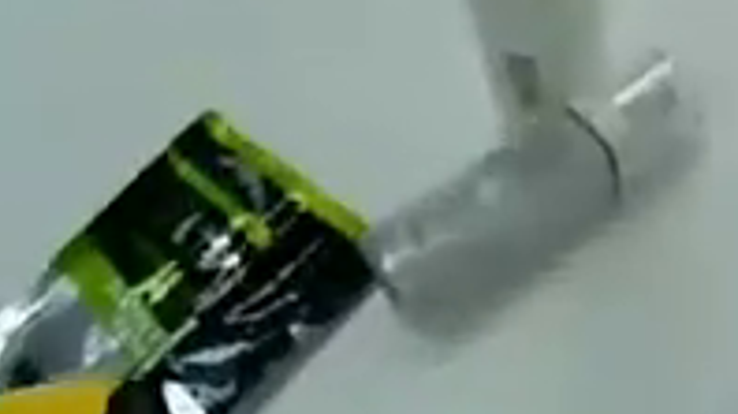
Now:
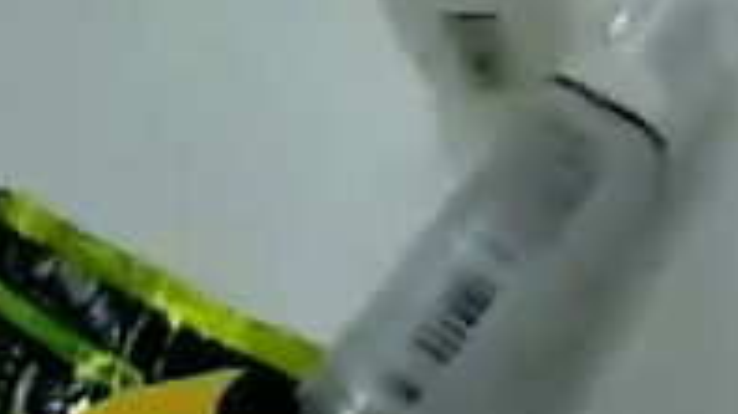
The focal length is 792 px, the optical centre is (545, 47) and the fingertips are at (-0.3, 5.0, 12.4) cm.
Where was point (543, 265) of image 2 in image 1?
[523, 204]
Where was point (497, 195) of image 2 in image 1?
[517, 165]
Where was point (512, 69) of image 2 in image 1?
[542, 96]
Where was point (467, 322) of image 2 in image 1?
[471, 223]
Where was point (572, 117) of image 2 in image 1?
[568, 132]
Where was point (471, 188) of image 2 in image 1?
[498, 157]
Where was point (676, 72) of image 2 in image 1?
[638, 127]
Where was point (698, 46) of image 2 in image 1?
[659, 117]
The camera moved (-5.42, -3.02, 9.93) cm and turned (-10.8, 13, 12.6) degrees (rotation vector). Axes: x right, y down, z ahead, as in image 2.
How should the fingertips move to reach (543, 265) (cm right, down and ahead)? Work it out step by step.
Same point in image 1: (523, 204)
Lens distortion: small
Corrected for the turn = (523, 204) rotated by (10.8, -13, -12.6) degrees = (361, 76)
Shift in y = 76 - 265 = -189 px
Pixels from centre = 76 - 47 = 29 px
Depth = (focal length × move down - pixels from centre × move ahead) / shift = (792 × (-3.02) - 29 × 9.93) / (-189) = (-2391.84 - 287.97) / (-189) = -2679.81 / (-189) = 14.2 cm
Right of the camera = (x - centre x) × depth / focal length = (543 - 545) × 14.2 / 792 = 0.0 cm
Down from the camera = (y - centre y) × depth / focal length = (265 - 47) × 14.2 / 792 = 3.9 cm
Offset = (right, down, depth) - fingertips = (0.0, 3.9, 14.2) - (-0.3, 5.0, 12.4) = (0.3, -1.1, 1.8) cm
Between the fingers? no
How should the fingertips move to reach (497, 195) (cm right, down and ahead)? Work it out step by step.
Same point in image 1: (517, 165)
Lens distortion: small
Corrected for the turn = (517, 165) rotated by (10.8, -13, -12.6) degrees = (346, 40)
Shift in y = 40 - 195 = -155 px
Pixels from centre = 40 - 47 = -7 px
Depth = (focal length × move down - pixels from centre × move ahead) / shift = (792 × (-3.02) - (-7) × 9.93) / (-155) = (-2391.84 - (-69.51)) / (-155) = -2322.33 / (-155) = 15.0 cm
Right of the camera = (x - centre x) × depth / focal length = (497 - 545) × 15.0 / 792 = -0.9 cm
Down from the camera = (y - centre y) × depth / focal length = (195 - 47) × 15.0 / 792 = 2.8 cm
Offset = (right, down, depth) - fingertips = (-0.9, 2.8, 15.0) - (-0.3, 5.0, 12.4) = (-0.6, -2.2, 2.6) cm
Between the fingers? no
